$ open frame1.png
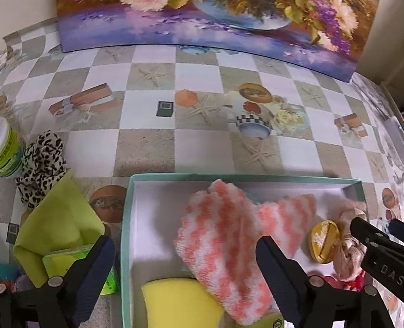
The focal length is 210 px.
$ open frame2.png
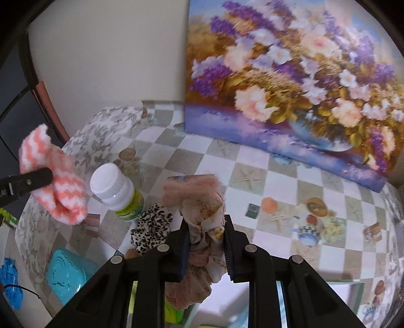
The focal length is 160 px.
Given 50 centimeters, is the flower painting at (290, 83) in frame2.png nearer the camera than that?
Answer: yes
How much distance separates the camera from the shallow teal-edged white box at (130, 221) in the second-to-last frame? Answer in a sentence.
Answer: The distance between the lens and the shallow teal-edged white box at (130, 221) in the second-to-last frame is 17.6 centimeters.
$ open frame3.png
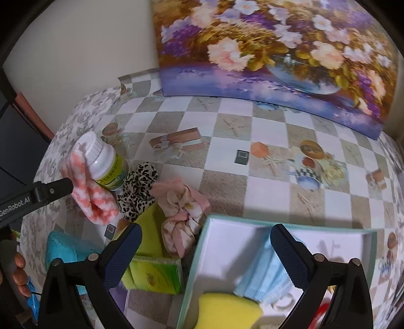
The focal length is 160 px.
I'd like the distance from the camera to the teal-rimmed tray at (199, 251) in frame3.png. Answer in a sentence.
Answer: The distance from the camera to the teal-rimmed tray at (199, 251) in frame3.png is 16.3 centimeters.
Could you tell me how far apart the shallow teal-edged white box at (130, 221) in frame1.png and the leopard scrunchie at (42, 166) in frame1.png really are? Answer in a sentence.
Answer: The segment joining the shallow teal-edged white box at (130, 221) in frame1.png and the leopard scrunchie at (42, 166) in frame1.png has a length of 11.3 centimeters.
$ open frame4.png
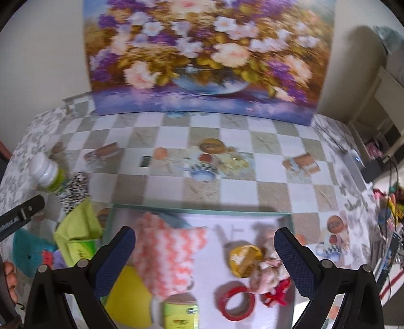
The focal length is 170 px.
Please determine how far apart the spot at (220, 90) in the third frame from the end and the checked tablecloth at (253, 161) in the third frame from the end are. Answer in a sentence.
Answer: The distance separating the spot at (220, 90) in the third frame from the end and the checked tablecloth at (253, 161) in the third frame from the end is roughly 15.9 centimeters.
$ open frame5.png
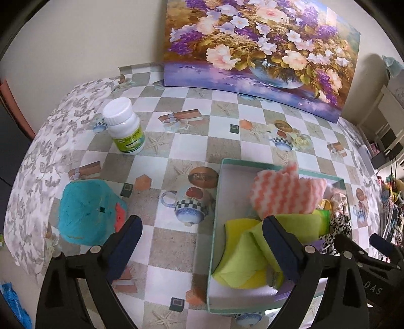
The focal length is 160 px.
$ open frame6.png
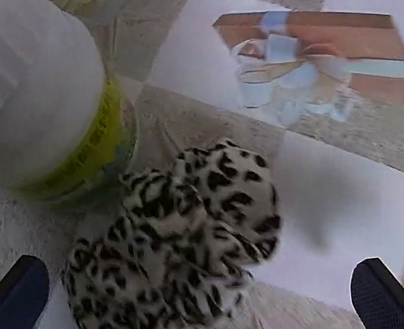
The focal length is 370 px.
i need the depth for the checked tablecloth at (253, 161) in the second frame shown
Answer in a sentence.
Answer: In camera coordinates, the checked tablecloth at (253, 161) in the second frame shown has a depth of 30.2 centimeters.
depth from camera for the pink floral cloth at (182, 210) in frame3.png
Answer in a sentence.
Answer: The z-distance from the camera to the pink floral cloth at (182, 210) in frame3.png is 18.3 centimeters.
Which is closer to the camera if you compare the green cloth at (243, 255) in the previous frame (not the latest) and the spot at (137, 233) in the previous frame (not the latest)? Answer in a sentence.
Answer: Comparing the green cloth at (243, 255) in the previous frame (not the latest) with the spot at (137, 233) in the previous frame (not the latest), the nearer to the camera is the spot at (137, 233) in the previous frame (not the latest).
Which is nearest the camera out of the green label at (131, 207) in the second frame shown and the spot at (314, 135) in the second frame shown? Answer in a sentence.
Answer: Between the green label at (131, 207) in the second frame shown and the spot at (314, 135) in the second frame shown, the one more in the foreground is the green label at (131, 207) in the second frame shown.
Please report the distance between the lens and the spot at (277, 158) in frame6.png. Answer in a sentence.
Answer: Judging by eye, the spot at (277, 158) in frame6.png is 14.5 centimeters from the camera.
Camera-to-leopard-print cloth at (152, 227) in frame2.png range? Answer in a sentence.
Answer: Judging by eye, the leopard-print cloth at (152, 227) in frame2.png is 20.6 centimeters from the camera.
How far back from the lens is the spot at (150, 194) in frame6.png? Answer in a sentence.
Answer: The spot at (150, 194) in frame6.png has a depth from the camera of 11.1 centimeters.
